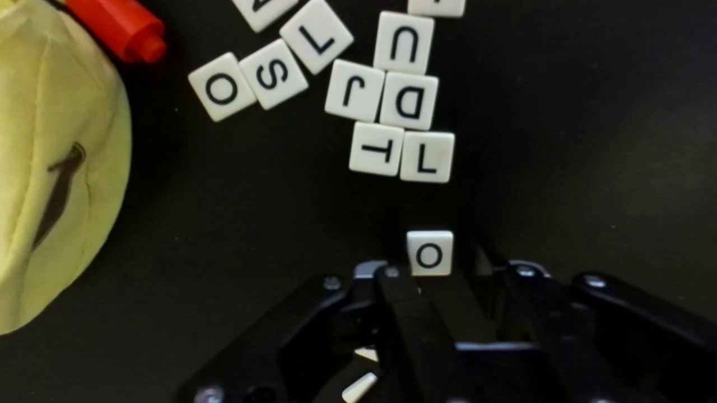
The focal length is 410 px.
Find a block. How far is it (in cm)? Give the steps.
Location: (270, 66)
Edges: (259, 50), (287, 99)
Apparent span = √((287 - 259)² + (99 - 50)²) = 56 px
True span ≈ 1.9 cm
Distance = focal length · true span / apparent span = 410 · 1.9 / 56 = 13.9 cm
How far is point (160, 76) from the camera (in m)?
0.151
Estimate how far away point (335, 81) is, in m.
0.149
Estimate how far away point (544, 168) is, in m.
0.160
